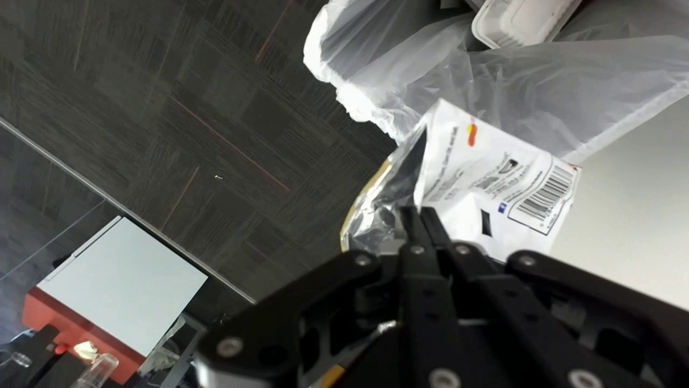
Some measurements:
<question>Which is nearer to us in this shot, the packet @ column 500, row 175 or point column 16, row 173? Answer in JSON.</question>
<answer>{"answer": "packet @ column 500, row 175"}</answer>
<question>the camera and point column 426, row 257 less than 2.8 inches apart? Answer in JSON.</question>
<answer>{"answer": false}</answer>
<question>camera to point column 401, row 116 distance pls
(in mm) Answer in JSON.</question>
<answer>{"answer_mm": 566}</answer>
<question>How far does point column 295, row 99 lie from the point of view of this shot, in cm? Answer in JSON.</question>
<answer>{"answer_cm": 148.1}</answer>
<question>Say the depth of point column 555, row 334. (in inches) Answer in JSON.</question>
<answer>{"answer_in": 3.3}</answer>
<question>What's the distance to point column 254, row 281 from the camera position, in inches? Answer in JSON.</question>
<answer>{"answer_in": 90.7}</answer>
